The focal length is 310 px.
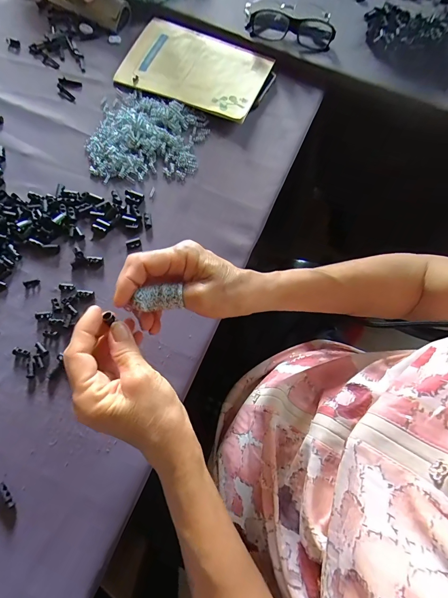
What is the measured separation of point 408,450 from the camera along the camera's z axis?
7.98 inches

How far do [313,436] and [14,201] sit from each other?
1.401 ft

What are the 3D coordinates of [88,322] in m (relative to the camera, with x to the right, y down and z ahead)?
(-0.103, 0.018, 0.227)

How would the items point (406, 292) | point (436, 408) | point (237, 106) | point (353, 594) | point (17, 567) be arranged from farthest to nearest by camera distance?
point (237, 106), point (406, 292), point (17, 567), point (436, 408), point (353, 594)

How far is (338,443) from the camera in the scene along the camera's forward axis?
0.823ft

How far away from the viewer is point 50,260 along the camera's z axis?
35.4 cm

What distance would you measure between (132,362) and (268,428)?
6.03 inches

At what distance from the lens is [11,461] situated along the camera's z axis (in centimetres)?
28.1

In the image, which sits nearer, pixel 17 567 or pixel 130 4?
pixel 17 567

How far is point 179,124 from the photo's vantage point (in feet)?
1.431

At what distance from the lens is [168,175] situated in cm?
41.2

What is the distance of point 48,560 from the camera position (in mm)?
257

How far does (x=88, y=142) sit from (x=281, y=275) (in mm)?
335

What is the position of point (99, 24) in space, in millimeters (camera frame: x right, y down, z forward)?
(-205, -448, 503)

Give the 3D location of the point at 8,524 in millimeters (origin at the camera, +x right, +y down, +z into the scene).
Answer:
(-194, 202, 264)

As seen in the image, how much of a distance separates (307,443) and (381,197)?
539 mm

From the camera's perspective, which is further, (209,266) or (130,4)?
(130,4)

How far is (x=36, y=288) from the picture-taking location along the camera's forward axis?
13.48 inches

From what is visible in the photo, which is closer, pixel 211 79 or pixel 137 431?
pixel 137 431

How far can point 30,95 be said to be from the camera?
1.454 ft

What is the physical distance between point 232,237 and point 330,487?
0.913 ft

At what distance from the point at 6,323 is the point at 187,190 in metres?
0.269

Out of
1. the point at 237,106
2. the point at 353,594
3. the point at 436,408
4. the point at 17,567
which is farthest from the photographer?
the point at 237,106
